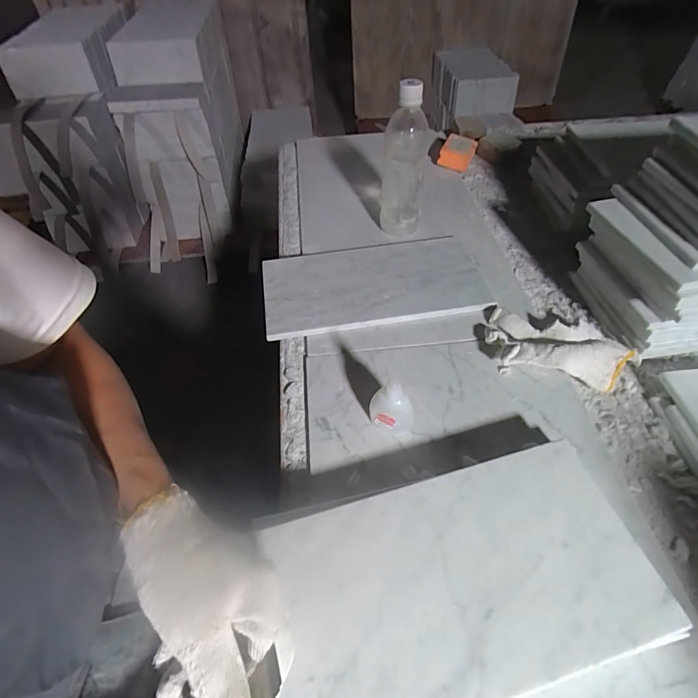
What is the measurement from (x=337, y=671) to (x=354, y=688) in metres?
0.015

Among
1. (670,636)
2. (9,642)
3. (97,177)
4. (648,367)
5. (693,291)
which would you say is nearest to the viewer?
(9,642)

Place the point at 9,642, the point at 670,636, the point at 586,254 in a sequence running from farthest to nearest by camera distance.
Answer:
the point at 586,254
the point at 670,636
the point at 9,642

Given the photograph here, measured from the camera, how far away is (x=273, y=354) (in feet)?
5.392

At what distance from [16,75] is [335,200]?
1780 mm

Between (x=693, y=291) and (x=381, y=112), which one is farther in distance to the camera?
(x=381, y=112)

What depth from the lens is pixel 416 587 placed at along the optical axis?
302 millimetres

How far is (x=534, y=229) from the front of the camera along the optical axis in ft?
2.278

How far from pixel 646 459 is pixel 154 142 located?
5.687 ft

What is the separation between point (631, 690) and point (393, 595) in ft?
0.613

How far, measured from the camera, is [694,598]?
13.23 inches

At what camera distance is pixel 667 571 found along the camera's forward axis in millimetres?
347

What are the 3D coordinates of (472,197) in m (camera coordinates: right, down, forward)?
(0.224, -0.276, 0.728)

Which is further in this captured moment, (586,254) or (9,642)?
(586,254)

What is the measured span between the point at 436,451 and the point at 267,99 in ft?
7.779

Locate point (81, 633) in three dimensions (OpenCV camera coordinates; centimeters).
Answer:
(-13.9, 14.8, 20.7)

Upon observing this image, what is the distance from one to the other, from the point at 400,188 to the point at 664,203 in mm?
335

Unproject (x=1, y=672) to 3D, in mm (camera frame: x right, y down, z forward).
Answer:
(-139, 129, 159)

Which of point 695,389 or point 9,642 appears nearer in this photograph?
point 9,642

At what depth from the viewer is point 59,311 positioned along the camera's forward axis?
29.4cm

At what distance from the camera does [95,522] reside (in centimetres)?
22.9

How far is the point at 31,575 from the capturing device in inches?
6.96

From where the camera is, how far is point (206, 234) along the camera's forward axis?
5.394ft
